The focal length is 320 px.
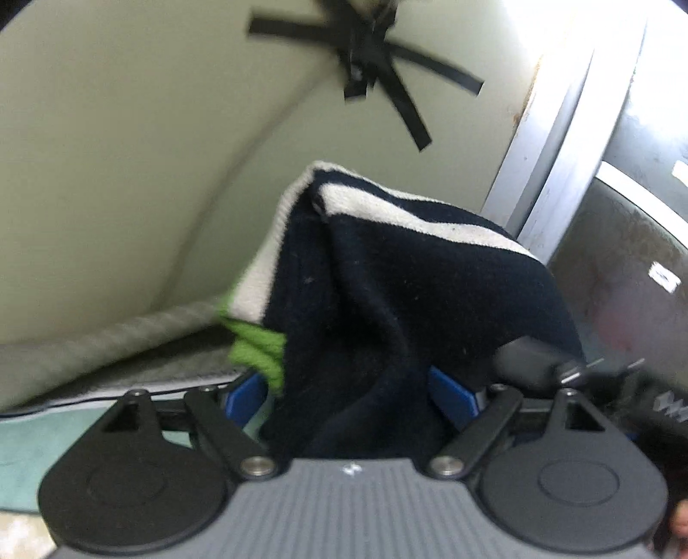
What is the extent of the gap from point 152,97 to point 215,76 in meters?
0.044

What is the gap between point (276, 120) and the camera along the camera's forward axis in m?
0.205

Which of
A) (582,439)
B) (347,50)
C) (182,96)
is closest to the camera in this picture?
(582,439)

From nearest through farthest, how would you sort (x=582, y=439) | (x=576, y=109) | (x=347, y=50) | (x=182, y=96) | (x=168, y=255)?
1. (x=582, y=439)
2. (x=182, y=96)
3. (x=347, y=50)
4. (x=168, y=255)
5. (x=576, y=109)

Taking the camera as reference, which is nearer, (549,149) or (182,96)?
(182,96)

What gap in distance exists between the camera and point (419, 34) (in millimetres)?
199

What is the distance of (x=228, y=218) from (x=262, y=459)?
21.5 centimetres

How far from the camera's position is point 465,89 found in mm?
262

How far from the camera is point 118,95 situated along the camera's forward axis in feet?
0.434

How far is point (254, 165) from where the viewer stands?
0.221m

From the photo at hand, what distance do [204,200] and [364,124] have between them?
0.473 feet

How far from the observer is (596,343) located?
32.2 cm

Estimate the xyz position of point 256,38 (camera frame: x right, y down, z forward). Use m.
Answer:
(-0.061, -0.171, 0.156)

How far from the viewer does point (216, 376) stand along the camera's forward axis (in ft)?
0.682

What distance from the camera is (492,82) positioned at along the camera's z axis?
0.887 ft

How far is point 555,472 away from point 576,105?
1.367 ft

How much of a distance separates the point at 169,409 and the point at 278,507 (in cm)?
5.5

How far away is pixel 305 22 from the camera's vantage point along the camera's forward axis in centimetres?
16.0

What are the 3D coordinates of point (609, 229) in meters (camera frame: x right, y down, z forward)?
(0.311, -0.078, 0.282)

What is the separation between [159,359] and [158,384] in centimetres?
2.0

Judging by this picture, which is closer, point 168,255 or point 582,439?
point 582,439

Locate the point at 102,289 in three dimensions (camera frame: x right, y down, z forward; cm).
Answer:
(-20.3, -0.5, 20.6)

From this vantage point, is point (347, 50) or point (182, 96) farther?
point (347, 50)
